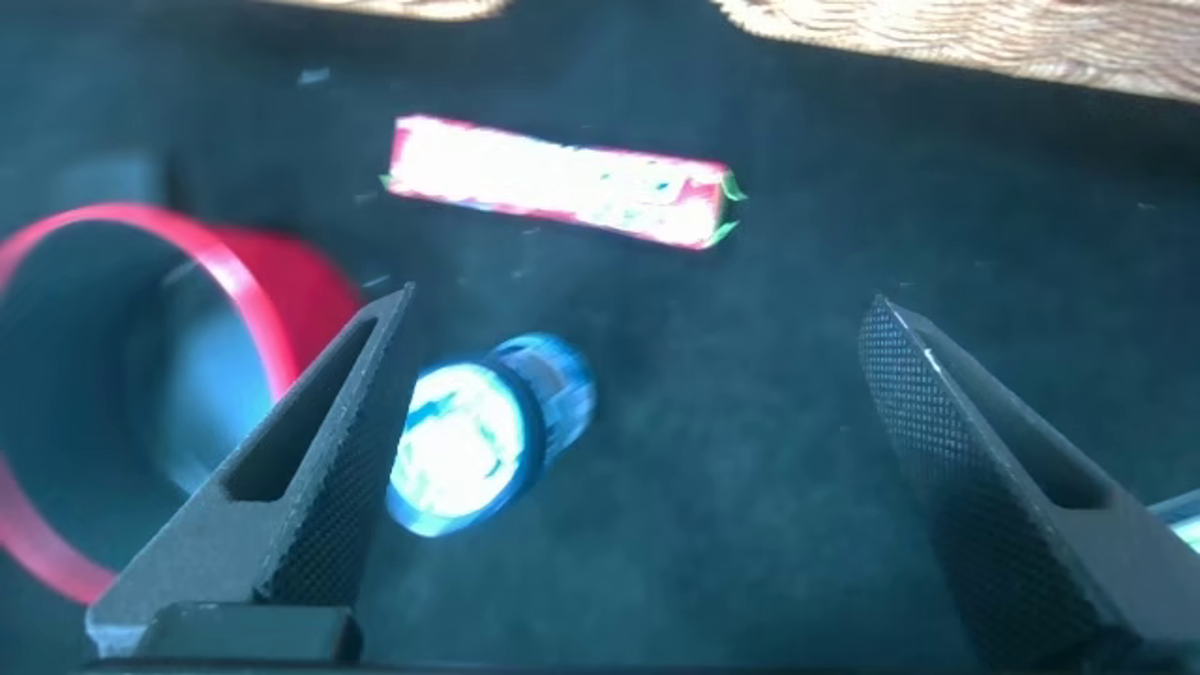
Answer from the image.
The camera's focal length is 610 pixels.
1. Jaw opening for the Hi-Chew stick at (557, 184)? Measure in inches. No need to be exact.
1 in.
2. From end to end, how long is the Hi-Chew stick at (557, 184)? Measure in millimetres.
129 mm.
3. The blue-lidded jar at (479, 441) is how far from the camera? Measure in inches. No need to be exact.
7 in.
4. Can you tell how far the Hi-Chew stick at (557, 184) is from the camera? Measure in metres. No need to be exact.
0.22 m.
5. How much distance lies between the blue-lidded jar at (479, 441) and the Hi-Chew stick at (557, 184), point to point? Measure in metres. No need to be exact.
0.10 m.
